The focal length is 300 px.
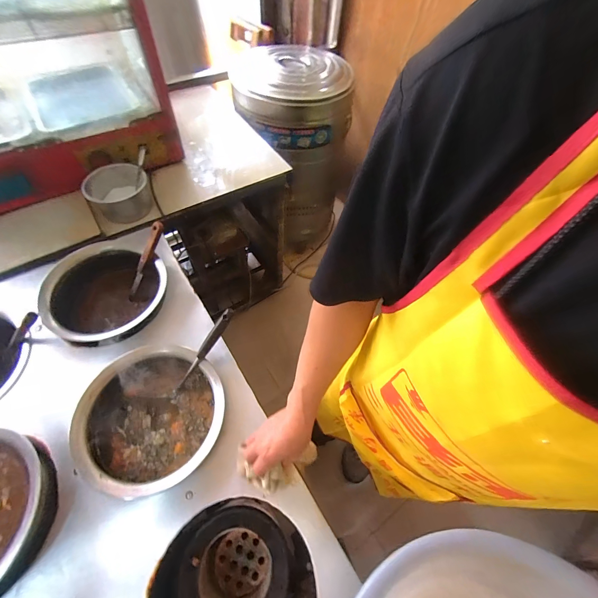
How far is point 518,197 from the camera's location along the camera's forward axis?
17.0cm

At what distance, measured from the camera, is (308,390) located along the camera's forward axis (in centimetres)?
45.5

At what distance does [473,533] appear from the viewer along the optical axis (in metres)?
0.334

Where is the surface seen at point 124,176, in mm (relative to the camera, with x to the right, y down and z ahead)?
(-491, -344, 849)

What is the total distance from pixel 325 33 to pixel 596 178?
159.7 centimetres

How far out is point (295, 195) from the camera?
4.499 ft

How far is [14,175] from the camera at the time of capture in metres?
0.782

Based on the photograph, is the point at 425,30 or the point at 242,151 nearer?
the point at 425,30

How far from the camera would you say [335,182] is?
4.704 feet

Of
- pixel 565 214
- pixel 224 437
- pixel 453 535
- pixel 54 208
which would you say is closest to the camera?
pixel 565 214

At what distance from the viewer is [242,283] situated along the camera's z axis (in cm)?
153.4

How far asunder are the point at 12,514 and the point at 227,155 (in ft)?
4.784

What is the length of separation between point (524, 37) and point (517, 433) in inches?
9.48

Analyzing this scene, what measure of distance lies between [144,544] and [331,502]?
0.812 meters

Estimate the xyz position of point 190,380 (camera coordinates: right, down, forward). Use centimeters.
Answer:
(-23.2, 17.4, 64.4)

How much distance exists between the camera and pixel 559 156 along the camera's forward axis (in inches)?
5.99

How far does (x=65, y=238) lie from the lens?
2.821 ft

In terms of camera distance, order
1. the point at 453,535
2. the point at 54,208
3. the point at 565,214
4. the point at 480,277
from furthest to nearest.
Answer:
1. the point at 54,208
2. the point at 453,535
3. the point at 480,277
4. the point at 565,214

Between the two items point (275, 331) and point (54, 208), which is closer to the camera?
point (54, 208)

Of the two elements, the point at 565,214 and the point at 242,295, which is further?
the point at 242,295

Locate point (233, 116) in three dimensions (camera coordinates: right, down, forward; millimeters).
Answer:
(-296, -822, 1359)

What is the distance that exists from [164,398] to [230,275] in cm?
98.5

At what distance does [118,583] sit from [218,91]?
4.997 feet
